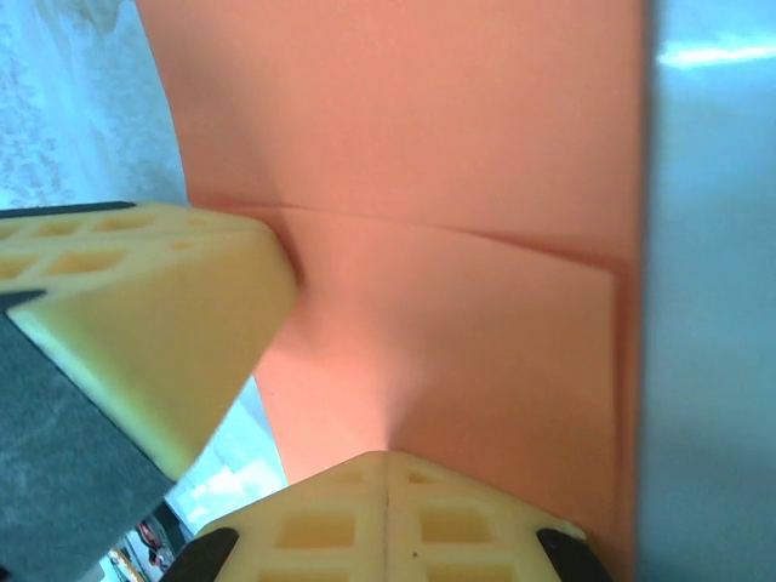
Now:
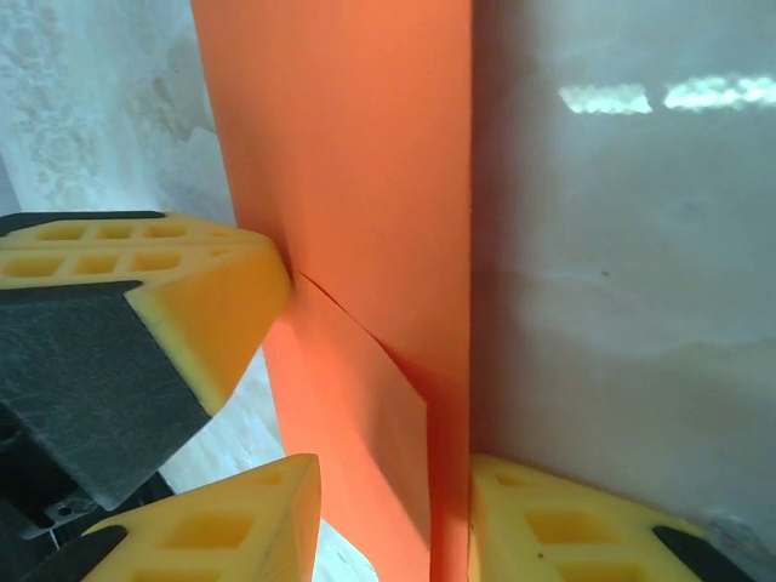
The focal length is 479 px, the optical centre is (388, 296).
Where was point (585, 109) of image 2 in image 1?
out of view
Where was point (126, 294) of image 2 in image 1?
moved
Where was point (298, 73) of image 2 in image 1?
out of view
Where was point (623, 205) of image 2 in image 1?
out of view
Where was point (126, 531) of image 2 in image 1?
on the gripper
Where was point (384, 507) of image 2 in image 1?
hidden
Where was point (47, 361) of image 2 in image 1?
out of view
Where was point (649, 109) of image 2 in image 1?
out of view
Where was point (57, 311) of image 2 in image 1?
out of view
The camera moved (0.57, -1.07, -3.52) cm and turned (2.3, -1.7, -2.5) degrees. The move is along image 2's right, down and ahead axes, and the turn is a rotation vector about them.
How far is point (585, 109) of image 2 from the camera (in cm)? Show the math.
Same point in image 1: out of view, so can't triangulate
Depth ≈ 6.1 cm
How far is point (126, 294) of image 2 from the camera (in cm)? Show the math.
Same point in image 1: it moved, so can't triangulate
Depth ≈ 8.4 cm
